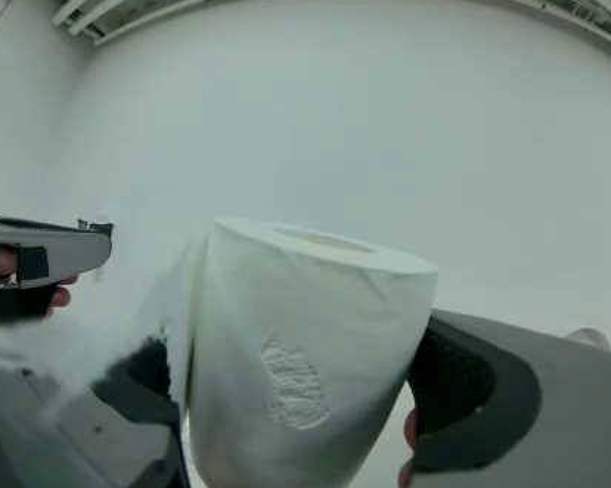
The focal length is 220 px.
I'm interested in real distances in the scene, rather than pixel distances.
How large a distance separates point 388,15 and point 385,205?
0.920 m

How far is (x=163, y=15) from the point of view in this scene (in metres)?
0.924

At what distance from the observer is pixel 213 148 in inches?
31.79

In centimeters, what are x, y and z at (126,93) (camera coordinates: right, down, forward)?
(-113.6, -88.3, 94.3)

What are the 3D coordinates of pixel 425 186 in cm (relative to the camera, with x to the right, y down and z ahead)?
(39.2, -17.3, 65.6)

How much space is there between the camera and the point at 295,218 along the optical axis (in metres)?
0.748

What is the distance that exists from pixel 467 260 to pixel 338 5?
126.7 cm

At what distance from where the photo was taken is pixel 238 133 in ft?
2.582

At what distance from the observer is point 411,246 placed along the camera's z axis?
2.219ft

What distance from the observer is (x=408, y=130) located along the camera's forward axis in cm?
65.8

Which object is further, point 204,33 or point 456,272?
point 204,33

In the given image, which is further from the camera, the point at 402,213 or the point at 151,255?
the point at 151,255

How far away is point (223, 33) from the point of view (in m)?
0.815

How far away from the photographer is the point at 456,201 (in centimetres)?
63.8

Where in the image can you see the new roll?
(301, 363)

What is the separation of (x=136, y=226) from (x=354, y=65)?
3.915 ft

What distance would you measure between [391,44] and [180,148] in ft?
3.390

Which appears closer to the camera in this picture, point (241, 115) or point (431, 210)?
point (431, 210)
